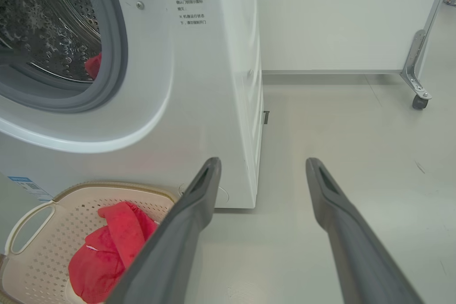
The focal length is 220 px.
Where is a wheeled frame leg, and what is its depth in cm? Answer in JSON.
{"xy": [423, 96], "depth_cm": 75.2}
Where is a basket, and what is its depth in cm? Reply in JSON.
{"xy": [29, 278], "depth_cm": 36.5}
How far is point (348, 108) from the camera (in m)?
0.83
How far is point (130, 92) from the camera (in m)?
0.33
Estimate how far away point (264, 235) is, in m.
0.50
